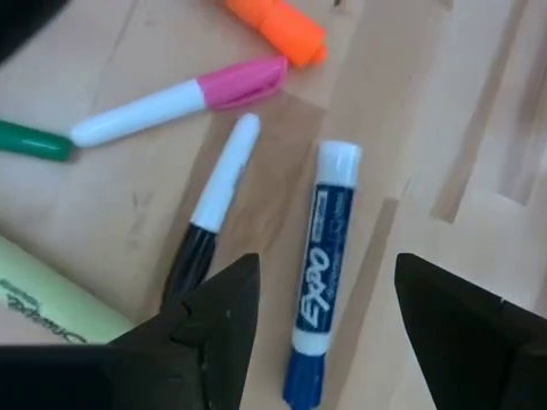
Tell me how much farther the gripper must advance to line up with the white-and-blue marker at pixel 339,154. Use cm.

5.8

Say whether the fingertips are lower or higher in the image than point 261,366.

Higher.

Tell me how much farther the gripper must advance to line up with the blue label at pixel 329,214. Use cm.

5.0

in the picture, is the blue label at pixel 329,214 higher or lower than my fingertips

Higher.

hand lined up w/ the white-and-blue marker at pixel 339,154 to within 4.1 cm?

Yes.

